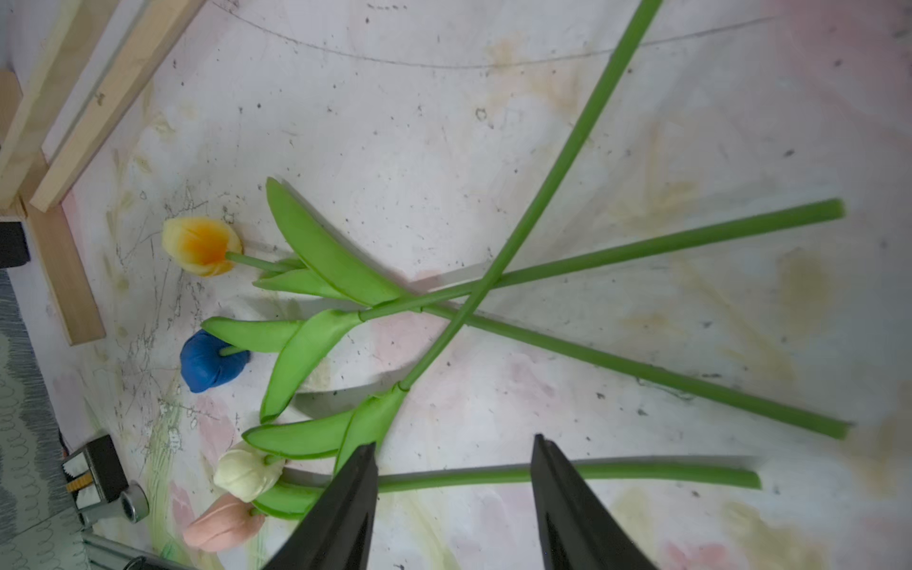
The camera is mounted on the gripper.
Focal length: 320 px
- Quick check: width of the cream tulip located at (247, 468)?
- 1.5 inches
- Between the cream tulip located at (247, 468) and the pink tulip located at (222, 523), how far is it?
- 2.3 inches
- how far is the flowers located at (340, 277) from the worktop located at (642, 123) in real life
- 5.3 inches
